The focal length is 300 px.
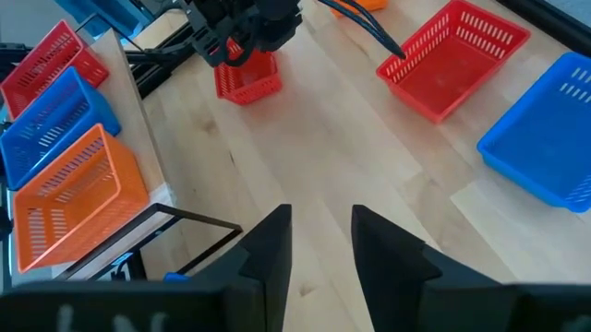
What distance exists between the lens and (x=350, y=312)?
1.252ft

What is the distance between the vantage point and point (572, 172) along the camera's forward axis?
0.335 metres

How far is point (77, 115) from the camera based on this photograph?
0.450 metres

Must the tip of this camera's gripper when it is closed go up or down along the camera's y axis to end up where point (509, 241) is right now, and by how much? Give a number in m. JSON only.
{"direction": "down", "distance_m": 0.071}

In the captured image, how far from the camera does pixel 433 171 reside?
1.316ft

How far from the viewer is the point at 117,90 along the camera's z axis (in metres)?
0.457

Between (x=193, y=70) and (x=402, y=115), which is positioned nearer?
(x=402, y=115)

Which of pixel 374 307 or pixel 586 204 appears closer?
pixel 374 307

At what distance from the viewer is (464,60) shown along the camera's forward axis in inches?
16.69

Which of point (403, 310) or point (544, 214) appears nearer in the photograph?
point (403, 310)

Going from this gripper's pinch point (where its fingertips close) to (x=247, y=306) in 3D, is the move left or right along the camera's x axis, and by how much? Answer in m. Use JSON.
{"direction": "left", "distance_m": 0.018}

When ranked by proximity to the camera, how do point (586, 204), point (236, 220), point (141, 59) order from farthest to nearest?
point (141, 59), point (236, 220), point (586, 204)

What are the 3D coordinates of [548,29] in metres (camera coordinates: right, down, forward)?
(0.340, -0.181, 0.393)

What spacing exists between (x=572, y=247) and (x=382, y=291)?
15.04 inches

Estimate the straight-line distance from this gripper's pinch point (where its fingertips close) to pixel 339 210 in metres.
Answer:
0.328

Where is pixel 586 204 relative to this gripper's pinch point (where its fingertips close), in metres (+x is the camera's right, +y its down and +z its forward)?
(0.280, 0.021, 0.183)

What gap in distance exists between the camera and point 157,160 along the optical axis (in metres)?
0.383

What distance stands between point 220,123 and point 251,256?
51.9 cm

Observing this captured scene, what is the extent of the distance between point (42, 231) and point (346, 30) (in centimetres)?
53.6

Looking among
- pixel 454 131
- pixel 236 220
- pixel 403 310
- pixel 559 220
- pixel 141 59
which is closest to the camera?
pixel 403 310

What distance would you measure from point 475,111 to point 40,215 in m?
0.587

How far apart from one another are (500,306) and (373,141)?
422mm

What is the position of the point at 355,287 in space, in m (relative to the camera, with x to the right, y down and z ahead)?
(0.081, 0.161, 0.389)

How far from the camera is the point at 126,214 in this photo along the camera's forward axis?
1.114 ft

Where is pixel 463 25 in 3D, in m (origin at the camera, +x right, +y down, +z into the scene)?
(0.239, -0.197, 0.416)

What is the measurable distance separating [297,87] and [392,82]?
173mm

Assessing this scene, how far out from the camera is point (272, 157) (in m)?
0.496
